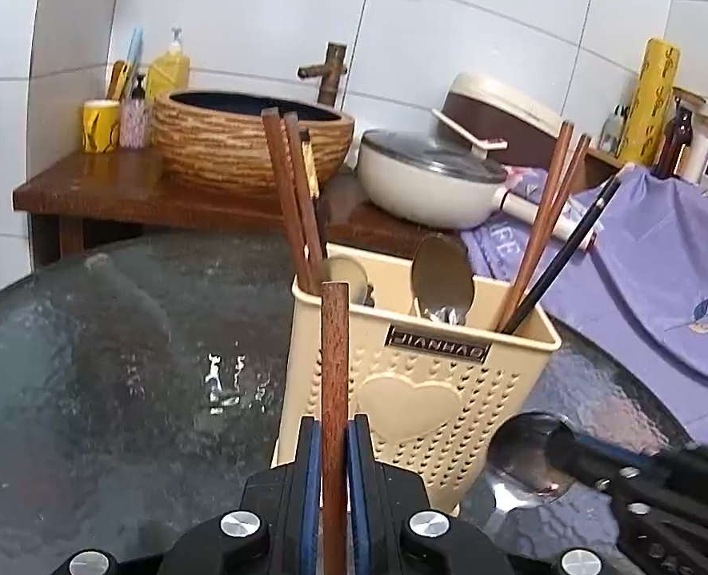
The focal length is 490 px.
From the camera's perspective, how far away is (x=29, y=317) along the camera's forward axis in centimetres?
40.5

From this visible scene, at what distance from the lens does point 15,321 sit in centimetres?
39.5

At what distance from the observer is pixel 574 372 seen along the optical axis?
0.541 metres

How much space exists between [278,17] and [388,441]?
42.15 inches

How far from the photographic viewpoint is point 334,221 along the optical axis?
0.809 metres

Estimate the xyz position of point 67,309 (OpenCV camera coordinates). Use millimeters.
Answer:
(-288, 20, 435)

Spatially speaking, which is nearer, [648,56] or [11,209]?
[11,209]

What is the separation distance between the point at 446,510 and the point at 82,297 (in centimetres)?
40.5

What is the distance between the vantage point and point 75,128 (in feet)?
2.971

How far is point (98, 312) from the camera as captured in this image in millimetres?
446

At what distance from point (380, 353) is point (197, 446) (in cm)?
17.4

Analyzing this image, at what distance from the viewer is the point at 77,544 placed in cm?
23.0

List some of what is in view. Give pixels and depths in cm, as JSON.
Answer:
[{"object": "holder", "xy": [418, 397], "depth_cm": 25.7}, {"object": "chopstick", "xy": [334, 373], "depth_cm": 13.0}]

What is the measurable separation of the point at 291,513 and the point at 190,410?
307 millimetres

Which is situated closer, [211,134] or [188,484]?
[188,484]

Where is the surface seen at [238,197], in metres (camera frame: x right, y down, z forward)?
(-0.196, -0.155, 0.815)

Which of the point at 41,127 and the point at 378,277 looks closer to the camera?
the point at 378,277

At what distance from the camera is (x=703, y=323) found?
732mm
